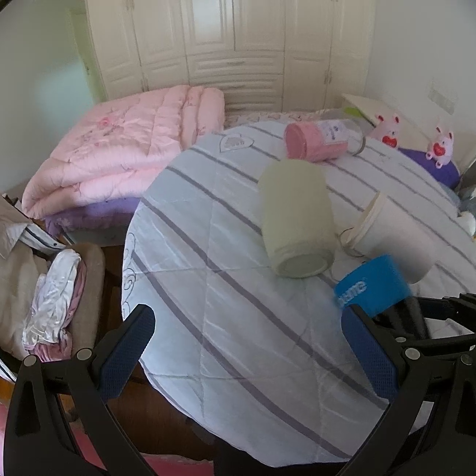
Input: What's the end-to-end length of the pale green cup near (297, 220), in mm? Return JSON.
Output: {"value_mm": 121}
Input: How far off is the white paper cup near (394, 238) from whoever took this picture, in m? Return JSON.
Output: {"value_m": 0.185}
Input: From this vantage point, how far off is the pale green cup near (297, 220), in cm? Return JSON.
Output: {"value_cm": 19.0}
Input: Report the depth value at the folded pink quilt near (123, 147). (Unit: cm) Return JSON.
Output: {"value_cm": 69.4}
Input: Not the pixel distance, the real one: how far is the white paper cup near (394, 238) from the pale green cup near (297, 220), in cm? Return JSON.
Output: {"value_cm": 10.1}
